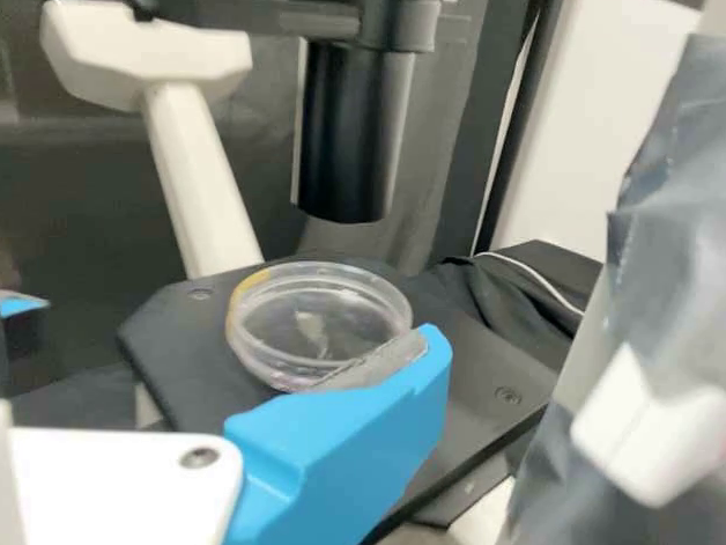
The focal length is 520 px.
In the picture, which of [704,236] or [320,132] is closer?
[704,236]

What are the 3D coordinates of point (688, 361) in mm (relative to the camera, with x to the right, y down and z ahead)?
(56, 15, 90)

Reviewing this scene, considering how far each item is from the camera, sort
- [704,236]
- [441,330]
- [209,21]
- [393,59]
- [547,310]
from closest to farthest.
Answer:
[704,236]
[209,21]
[393,59]
[441,330]
[547,310]

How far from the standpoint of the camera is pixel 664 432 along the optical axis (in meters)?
0.093

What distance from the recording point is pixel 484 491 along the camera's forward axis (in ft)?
0.711

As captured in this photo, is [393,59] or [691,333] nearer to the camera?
[691,333]

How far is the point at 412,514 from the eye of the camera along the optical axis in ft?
0.665

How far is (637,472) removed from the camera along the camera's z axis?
0.096 metres

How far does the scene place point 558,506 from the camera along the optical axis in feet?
0.475

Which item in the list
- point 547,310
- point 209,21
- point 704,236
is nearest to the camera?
point 704,236

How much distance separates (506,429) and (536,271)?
0.578m

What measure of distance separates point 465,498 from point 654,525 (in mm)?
106

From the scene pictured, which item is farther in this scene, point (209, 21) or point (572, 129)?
point (572, 129)

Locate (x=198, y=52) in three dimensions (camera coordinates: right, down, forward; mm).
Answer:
(-110, -146, 349)

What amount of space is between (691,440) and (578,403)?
47 mm

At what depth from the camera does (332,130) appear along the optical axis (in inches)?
7.79

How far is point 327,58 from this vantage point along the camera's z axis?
18.7 cm

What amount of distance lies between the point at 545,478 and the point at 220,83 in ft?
1.062

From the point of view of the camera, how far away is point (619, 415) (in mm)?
99

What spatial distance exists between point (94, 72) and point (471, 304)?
0.491 metres

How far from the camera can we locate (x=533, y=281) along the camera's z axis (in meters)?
0.741

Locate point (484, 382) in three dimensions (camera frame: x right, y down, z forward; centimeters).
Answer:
(6.0, 5.4, 25.9)

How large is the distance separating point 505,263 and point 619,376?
2.308 feet
